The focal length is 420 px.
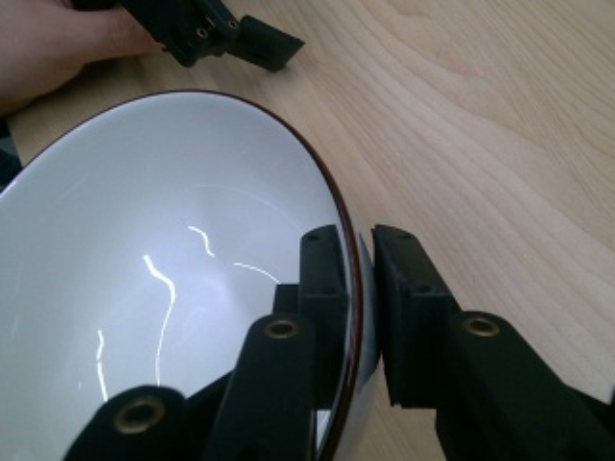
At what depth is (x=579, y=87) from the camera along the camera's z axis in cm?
23.2

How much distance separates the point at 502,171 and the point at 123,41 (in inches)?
8.35

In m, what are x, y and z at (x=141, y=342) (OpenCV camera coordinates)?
(-0.070, 0.047, 0.178)

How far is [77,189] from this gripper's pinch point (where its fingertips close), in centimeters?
11.6

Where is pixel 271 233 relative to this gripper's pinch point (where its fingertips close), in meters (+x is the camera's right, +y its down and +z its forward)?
(-0.026, -0.005, 0.051)

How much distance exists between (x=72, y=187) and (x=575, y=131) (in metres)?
0.25

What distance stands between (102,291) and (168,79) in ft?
0.47

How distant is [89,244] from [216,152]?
0.07 metres

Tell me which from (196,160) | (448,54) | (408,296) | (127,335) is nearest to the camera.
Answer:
(408,296)

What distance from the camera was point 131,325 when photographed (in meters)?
0.18

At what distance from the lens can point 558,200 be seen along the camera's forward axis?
0.21 m

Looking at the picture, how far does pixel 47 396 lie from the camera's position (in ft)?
0.54

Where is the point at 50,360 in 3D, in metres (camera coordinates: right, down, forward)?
(-0.103, 0.052, 0.170)

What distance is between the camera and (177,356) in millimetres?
176

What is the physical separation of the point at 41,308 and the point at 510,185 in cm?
22.8

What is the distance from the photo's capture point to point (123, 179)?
0.16 m

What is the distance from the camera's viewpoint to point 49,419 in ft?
0.53

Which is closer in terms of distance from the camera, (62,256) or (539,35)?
(62,256)

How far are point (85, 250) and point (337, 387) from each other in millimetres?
140

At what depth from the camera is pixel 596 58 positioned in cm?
23.7

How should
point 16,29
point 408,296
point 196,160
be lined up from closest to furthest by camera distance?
point 408,296
point 196,160
point 16,29

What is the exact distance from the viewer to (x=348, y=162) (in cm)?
23.2

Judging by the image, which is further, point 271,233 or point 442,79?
point 442,79

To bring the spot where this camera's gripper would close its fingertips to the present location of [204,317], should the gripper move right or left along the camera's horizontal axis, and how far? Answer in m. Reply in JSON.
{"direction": "left", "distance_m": 0.056}

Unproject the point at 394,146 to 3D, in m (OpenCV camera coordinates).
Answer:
(0.049, -0.047, 0.232)

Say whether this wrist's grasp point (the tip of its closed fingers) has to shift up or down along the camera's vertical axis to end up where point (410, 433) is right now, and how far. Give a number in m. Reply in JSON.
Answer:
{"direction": "down", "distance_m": 0.086}

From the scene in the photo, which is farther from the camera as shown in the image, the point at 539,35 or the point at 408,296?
the point at 539,35
